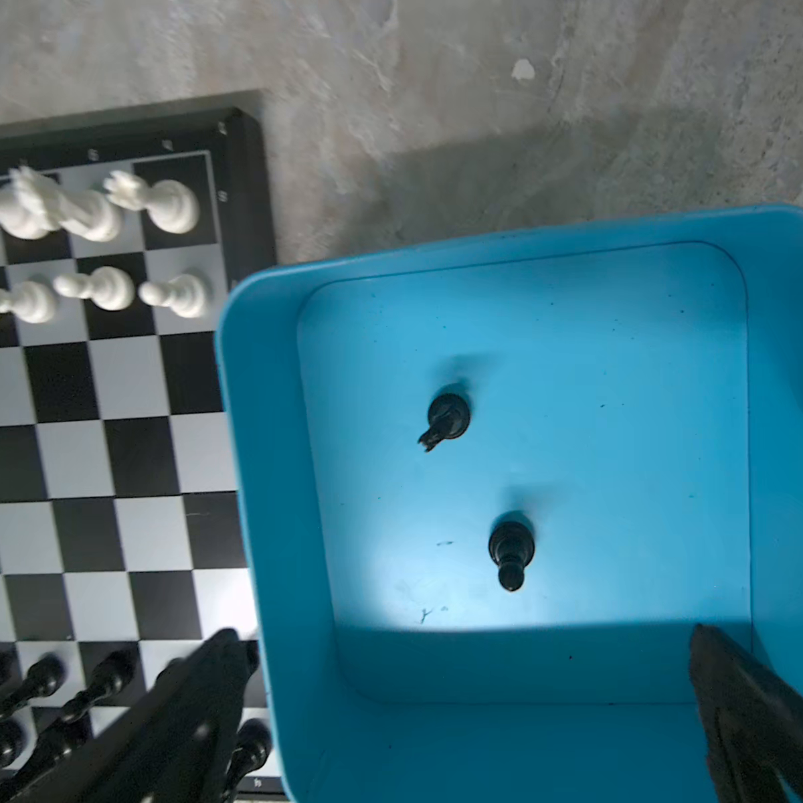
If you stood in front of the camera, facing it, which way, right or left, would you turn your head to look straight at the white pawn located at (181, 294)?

right

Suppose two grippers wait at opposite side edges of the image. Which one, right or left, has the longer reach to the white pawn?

right

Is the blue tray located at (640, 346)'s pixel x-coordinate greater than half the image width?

yes

